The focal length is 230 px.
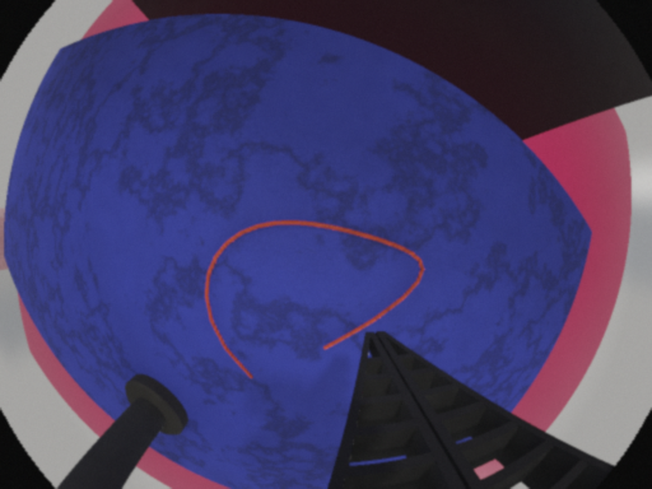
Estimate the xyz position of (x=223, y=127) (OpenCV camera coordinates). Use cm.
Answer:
(-8.4, -9.5, 15.5)

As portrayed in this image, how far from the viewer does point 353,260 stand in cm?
16.6

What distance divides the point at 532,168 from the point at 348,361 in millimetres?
273

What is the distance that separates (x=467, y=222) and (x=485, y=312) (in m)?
0.091

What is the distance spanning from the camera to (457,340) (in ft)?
0.574

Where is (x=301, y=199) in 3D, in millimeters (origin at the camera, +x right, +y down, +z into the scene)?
(-18, -33, 162)

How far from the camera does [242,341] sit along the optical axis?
0.561 feet

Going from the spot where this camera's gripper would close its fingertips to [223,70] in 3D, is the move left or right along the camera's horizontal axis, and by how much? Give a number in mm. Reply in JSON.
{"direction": "left", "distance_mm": 119}

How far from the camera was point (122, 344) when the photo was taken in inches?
6.74

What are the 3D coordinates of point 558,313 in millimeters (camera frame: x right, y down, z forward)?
(313, 94, 179)

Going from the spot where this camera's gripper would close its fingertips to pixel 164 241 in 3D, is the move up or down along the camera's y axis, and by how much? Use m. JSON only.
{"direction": "up", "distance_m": 0.052}

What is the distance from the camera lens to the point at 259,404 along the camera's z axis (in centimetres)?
17.8

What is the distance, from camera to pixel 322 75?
0.501 feet

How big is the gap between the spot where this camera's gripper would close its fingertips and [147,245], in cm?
20.2

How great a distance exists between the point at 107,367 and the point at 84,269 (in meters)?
0.141

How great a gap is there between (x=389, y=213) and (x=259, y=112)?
130mm

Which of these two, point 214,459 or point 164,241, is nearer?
point 164,241

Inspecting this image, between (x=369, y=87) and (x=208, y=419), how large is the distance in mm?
374

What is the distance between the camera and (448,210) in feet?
0.539

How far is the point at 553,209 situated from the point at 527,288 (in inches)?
3.93

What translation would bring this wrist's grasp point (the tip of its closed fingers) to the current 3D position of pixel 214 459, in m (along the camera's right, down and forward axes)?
(-0.183, 0.255, 0.078)

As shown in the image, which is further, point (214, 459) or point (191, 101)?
point (214, 459)

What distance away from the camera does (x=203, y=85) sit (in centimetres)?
15.0

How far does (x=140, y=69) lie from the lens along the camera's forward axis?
143 millimetres
